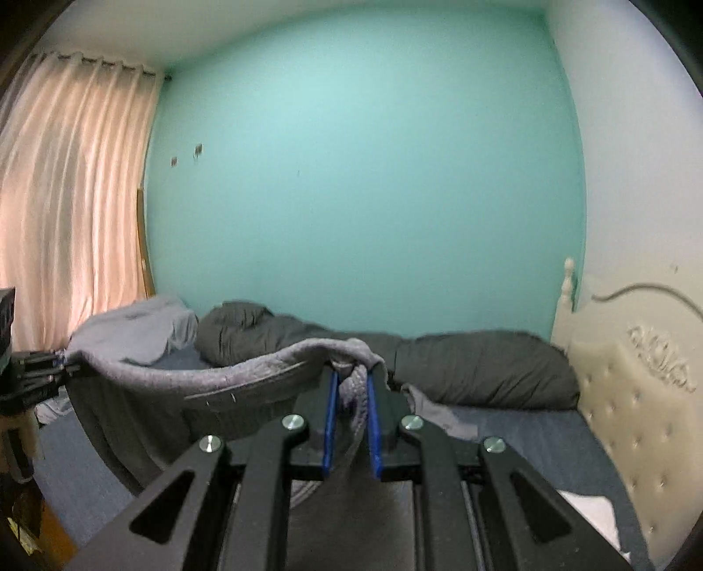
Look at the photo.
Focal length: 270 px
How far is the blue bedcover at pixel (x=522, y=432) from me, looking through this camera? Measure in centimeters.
74.3 cm
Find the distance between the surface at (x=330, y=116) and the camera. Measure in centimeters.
117.1 cm
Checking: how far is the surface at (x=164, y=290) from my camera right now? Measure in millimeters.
1763 mm
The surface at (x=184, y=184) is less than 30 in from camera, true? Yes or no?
no
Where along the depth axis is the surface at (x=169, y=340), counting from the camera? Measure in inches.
49.3 in
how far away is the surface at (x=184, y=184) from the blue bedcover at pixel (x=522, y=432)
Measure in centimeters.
233.2 cm
